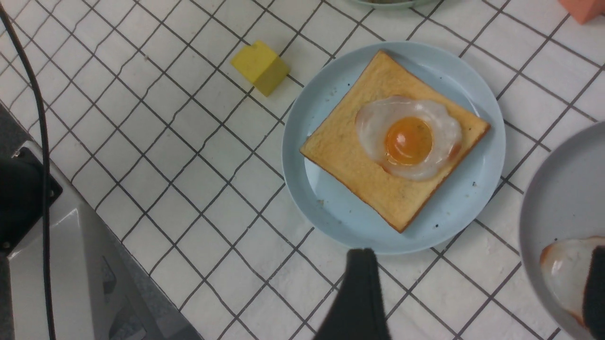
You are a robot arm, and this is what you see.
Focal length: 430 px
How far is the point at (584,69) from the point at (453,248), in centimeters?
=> roughly 18.0 cm
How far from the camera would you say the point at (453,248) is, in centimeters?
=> Maybe 34.7 cm.
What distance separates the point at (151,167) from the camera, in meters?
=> Roughly 0.445 m from the viewpoint.
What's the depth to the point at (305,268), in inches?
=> 14.8 in, roughly.
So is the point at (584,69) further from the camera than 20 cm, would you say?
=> Yes
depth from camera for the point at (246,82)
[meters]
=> About 0.437 m.
